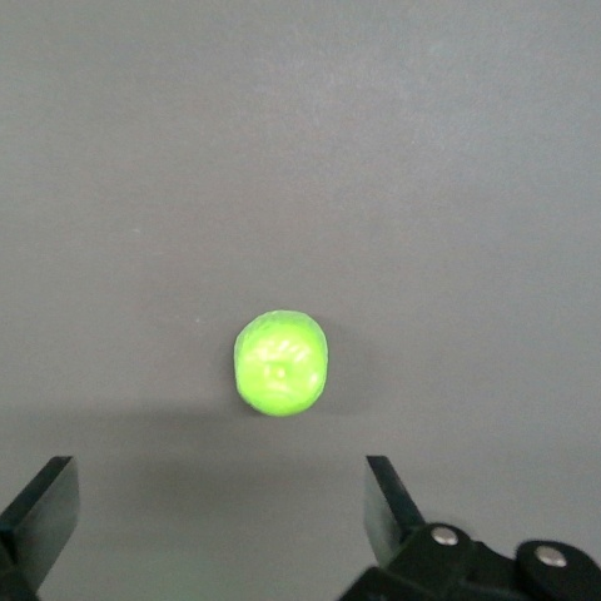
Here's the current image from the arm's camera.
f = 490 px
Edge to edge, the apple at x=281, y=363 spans 63mm.
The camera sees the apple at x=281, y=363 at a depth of 316mm.
